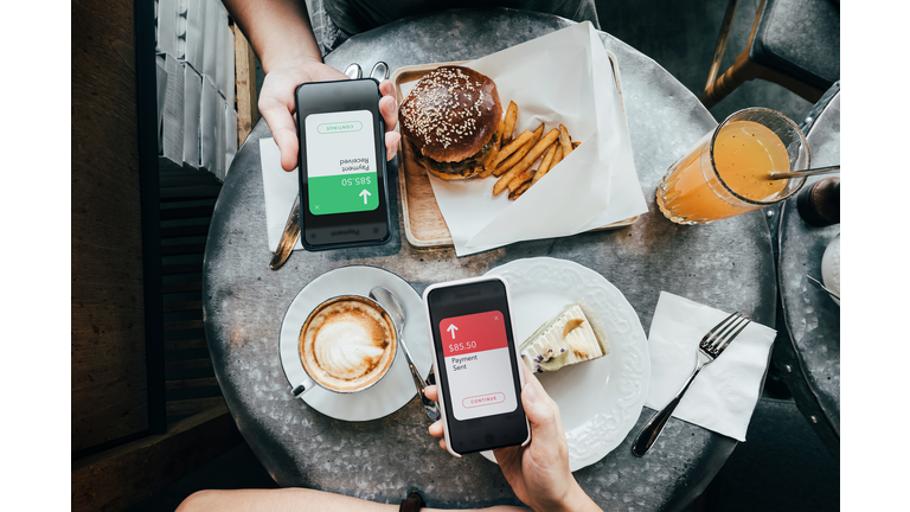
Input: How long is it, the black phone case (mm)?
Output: 147 millimeters
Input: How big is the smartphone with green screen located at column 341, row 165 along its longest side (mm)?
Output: 146 millimeters
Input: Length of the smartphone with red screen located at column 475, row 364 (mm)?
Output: 137 millimeters
